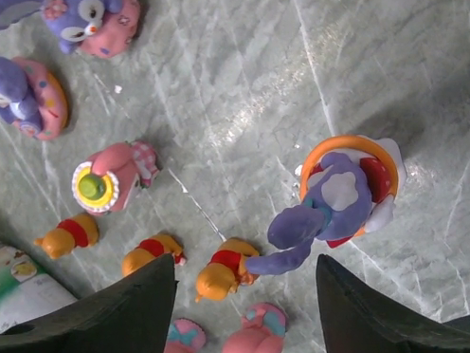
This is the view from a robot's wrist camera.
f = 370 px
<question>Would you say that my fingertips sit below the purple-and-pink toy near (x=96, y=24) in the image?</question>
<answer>Yes</answer>
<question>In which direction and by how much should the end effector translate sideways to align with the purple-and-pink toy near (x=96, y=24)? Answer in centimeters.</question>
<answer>Left 8.5 cm</answer>
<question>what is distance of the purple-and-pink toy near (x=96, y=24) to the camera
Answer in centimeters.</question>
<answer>About 20.4 cm</answer>
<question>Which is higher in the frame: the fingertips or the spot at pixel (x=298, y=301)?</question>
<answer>The fingertips</answer>
